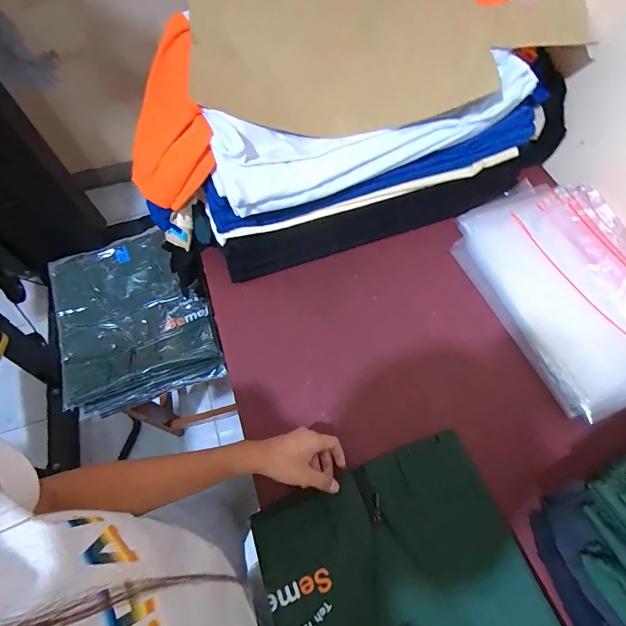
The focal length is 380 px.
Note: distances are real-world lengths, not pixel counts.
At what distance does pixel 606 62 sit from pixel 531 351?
48.0 cm

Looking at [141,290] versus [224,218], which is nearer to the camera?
[224,218]

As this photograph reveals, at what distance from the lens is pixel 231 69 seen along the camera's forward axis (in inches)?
23.21

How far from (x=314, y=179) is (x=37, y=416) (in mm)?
1288

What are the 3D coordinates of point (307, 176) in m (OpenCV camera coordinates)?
(-0.008, -0.194, 0.555)

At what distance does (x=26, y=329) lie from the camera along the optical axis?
1403 mm

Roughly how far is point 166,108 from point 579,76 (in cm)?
67.1

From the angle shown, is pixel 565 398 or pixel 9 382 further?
pixel 9 382

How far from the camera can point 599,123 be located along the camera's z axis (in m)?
0.633

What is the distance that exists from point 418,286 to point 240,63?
42.5 centimetres

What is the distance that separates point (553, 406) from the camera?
1.662ft

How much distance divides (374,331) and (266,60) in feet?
1.444

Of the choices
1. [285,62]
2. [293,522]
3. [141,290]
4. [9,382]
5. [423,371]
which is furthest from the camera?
[9,382]

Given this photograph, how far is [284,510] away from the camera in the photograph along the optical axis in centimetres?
45.7

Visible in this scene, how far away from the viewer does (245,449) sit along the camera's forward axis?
1.330ft

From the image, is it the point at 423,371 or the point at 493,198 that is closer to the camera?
the point at 423,371

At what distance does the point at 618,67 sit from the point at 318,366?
66.0cm

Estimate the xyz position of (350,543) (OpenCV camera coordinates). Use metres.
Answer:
(0.045, 0.273, 0.443)

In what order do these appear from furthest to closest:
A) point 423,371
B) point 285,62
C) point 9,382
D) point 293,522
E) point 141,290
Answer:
point 9,382 → point 141,290 → point 285,62 → point 423,371 → point 293,522

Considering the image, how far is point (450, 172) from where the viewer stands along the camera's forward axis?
63.4cm

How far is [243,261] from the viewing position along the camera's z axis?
0.604 metres

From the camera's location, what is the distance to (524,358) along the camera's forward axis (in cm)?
52.2

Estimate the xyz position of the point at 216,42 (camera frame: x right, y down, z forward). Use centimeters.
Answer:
(-13.5, -38.1, 55.7)
